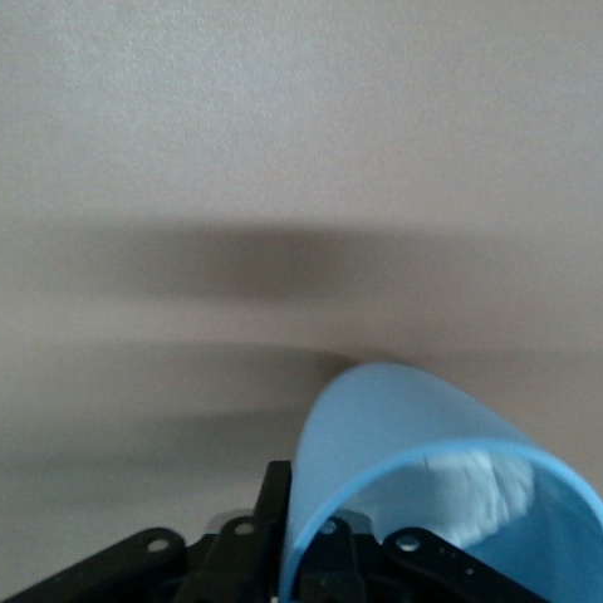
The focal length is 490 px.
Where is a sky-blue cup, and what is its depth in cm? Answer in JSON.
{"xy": [397, 449], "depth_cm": 12.4}
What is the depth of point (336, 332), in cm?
21.4
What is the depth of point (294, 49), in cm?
17.8
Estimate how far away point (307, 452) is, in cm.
15.7
